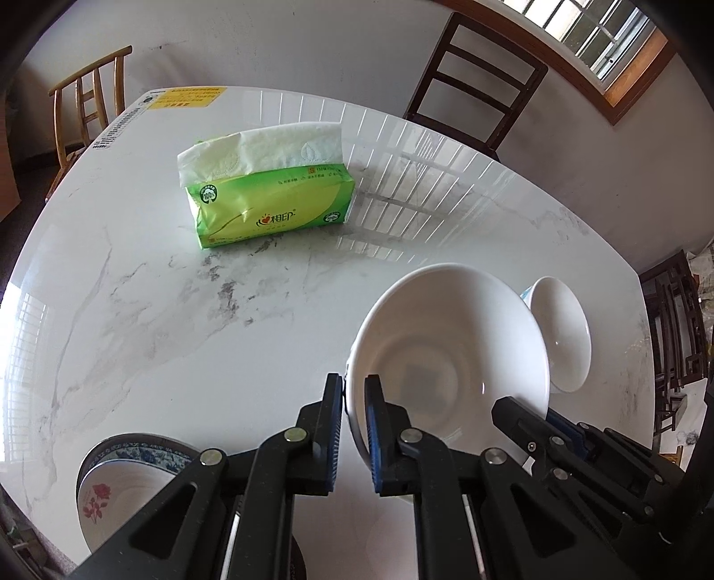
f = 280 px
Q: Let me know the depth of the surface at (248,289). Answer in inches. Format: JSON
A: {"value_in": 8.3}
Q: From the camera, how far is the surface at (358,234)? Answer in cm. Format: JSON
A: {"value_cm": 25.3}
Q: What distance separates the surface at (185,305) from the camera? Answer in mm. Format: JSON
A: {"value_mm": 194}
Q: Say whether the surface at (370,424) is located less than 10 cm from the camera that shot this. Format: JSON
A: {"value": true}
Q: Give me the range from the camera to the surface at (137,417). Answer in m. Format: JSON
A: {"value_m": 0.155}
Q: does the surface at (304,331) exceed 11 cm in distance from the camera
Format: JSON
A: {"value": true}
